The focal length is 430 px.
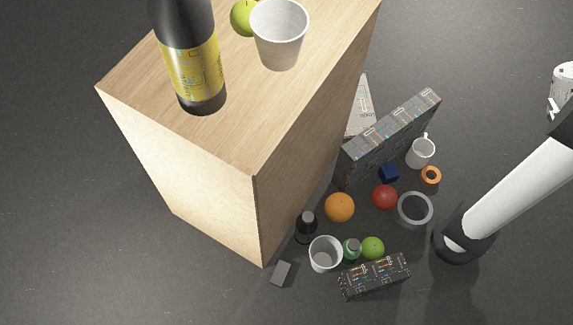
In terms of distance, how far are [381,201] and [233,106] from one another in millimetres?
624

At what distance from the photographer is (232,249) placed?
1.158 meters

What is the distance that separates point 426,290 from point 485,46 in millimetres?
892

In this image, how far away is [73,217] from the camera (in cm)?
119.5

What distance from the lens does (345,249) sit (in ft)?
3.528

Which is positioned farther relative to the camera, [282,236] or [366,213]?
[366,213]

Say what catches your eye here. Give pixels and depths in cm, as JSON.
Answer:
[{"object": "mug", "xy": [421, 149], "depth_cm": 129.4}, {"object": "bottle", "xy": [305, 228], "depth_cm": 107.1}, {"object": "block", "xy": [389, 173], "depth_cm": 122.8}]

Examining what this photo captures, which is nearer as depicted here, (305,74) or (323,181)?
(305,74)

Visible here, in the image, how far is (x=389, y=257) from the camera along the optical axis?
1067 mm

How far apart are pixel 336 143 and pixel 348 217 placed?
0.203 metres

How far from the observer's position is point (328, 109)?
34.02 inches

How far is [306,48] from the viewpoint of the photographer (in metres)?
0.742

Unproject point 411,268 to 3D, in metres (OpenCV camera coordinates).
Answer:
(0.336, 0.283, 1.150)

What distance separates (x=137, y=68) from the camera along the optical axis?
0.715 m

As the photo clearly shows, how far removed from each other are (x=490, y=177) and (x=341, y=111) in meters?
0.572

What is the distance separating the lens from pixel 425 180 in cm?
124.7

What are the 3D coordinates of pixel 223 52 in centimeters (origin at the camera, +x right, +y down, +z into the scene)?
(-10.5, -18.3, 73.4)
